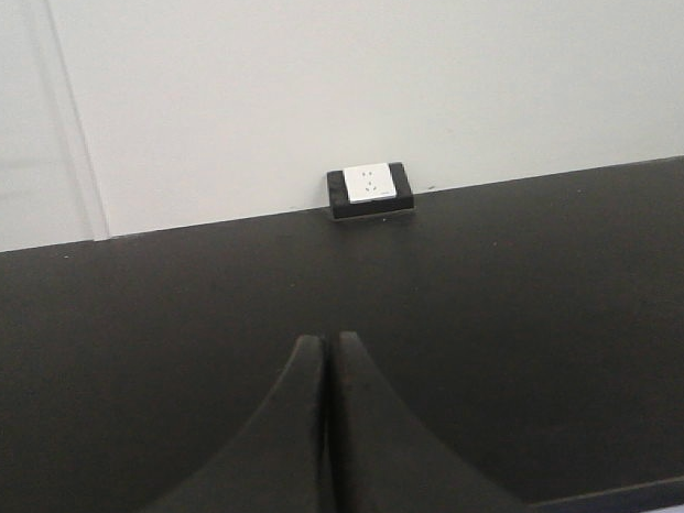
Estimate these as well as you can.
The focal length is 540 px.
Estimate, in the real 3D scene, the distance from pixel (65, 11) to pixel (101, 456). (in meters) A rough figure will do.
Around 0.75 m.
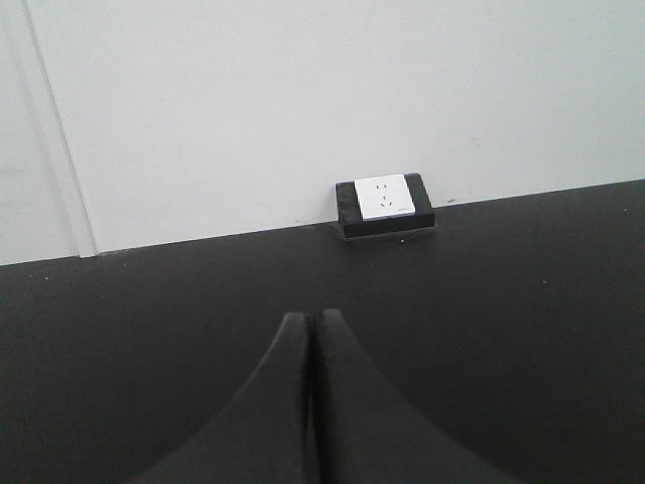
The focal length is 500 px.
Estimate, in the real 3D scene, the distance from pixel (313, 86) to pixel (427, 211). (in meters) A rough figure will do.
Around 0.27 m.
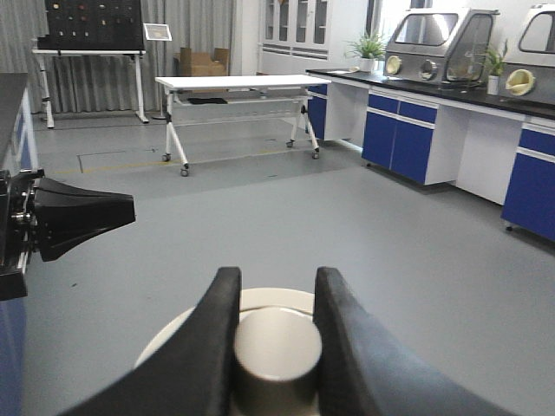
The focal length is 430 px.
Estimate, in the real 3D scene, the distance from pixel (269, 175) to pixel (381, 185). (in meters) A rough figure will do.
Around 0.90 m.
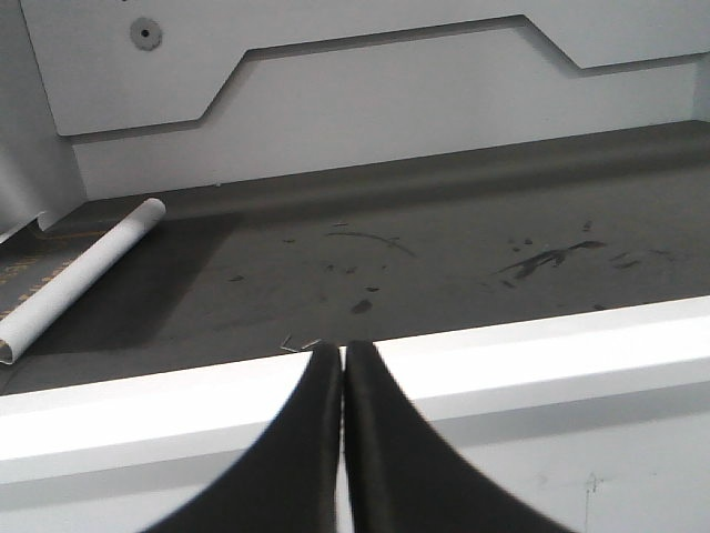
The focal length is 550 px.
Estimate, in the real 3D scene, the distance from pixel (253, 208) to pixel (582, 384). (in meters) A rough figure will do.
Around 0.63 m.
